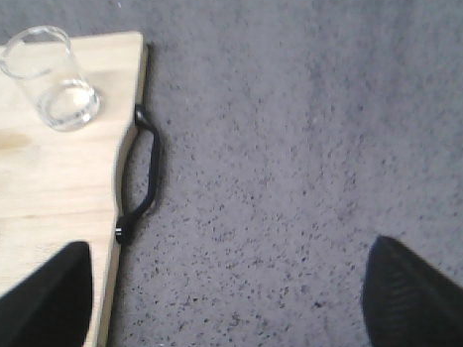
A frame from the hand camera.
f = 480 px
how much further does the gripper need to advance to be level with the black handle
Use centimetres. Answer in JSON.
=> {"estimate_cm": 17.5}
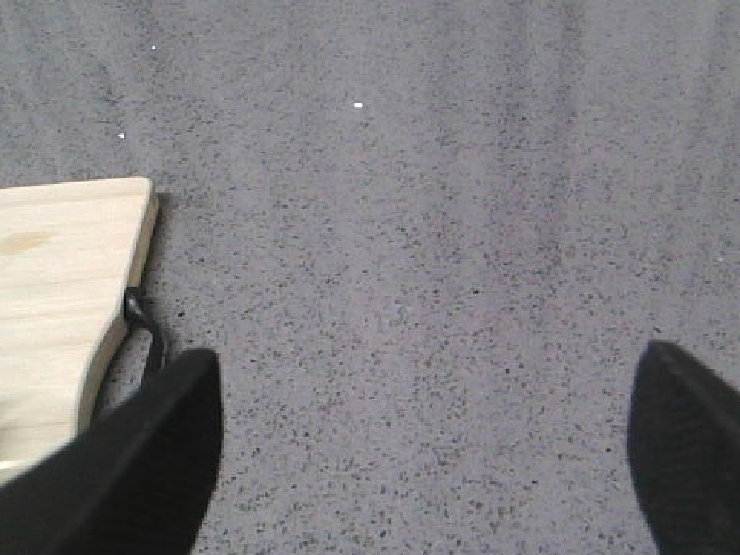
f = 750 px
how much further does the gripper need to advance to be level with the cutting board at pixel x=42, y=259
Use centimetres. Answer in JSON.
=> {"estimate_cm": 25.0}
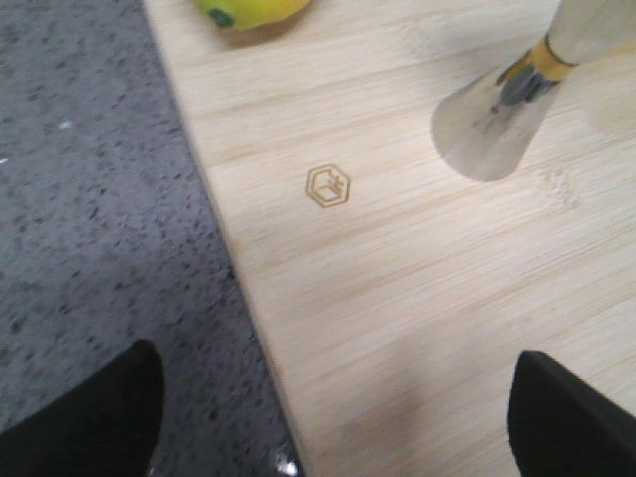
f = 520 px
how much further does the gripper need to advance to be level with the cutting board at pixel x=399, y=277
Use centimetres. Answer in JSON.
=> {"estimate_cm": 7.3}
